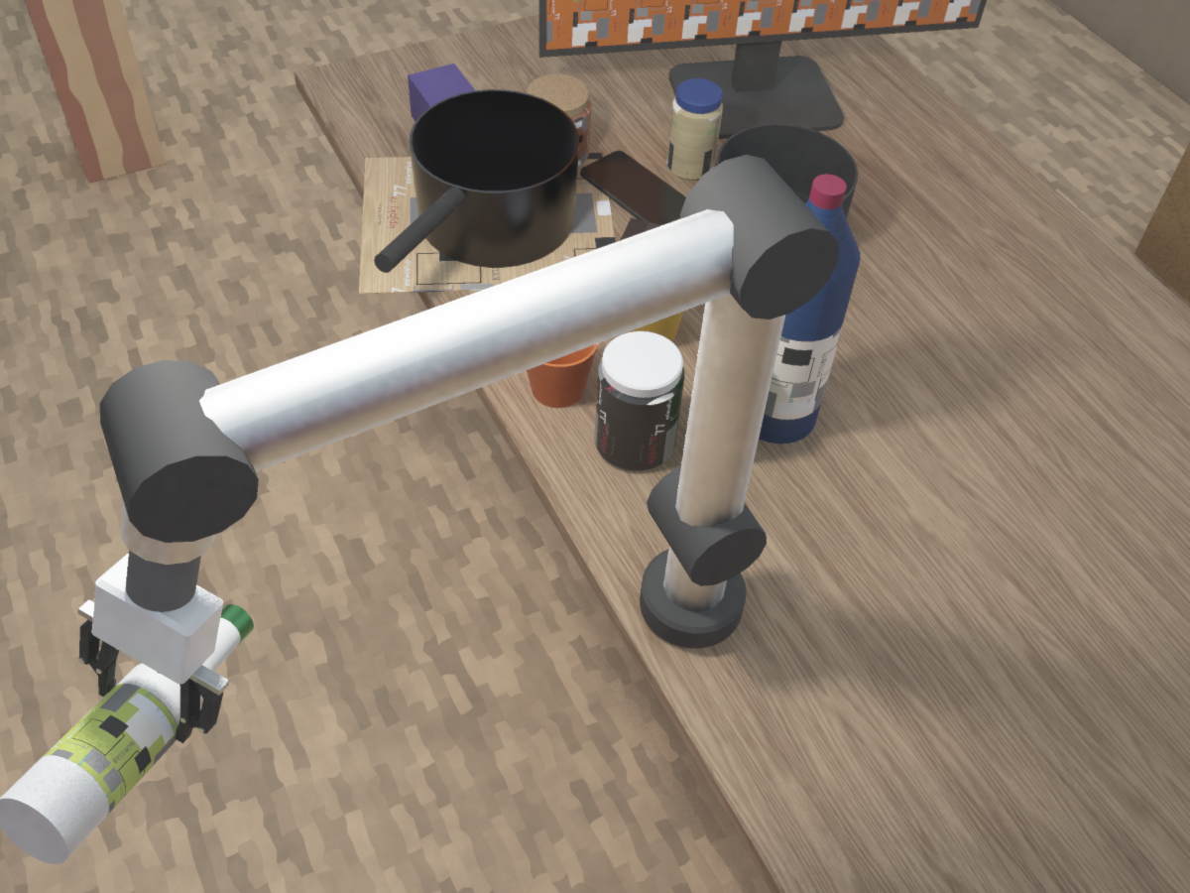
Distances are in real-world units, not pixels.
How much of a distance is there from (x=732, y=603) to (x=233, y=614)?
44.6 cm

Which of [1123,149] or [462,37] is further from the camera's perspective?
[1123,149]

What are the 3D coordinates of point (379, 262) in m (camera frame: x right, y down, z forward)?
(-0.223, -0.191, 1.267)

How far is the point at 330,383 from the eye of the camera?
0.733m

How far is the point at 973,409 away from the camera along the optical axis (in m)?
1.354

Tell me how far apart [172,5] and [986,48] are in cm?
195.5

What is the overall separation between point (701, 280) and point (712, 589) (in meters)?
0.400

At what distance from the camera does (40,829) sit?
80.7 centimetres

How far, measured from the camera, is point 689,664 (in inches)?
44.66

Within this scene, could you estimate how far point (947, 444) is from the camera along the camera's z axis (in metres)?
1.320

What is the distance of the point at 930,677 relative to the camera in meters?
1.136

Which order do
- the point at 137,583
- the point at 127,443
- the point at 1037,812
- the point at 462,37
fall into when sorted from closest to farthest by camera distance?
the point at 127,443, the point at 137,583, the point at 1037,812, the point at 462,37

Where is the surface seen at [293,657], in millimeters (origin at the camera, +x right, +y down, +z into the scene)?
(-448, 313, 1815)

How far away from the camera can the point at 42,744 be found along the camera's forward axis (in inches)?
67.40

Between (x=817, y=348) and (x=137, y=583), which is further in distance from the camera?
(x=817, y=348)

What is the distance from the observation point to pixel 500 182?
1.565m

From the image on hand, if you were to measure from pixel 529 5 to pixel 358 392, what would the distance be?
8.132 feet
